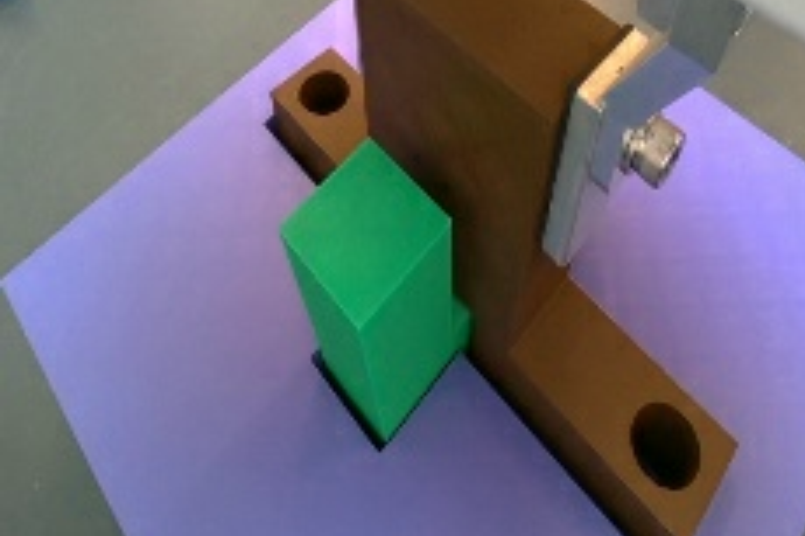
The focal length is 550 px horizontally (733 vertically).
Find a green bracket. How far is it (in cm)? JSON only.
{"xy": [365, 282], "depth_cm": 12.3}
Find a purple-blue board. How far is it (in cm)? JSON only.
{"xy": [176, 404], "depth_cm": 17.0}
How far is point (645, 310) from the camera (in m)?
0.180
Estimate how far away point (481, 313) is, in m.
0.174
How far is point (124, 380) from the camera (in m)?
0.174
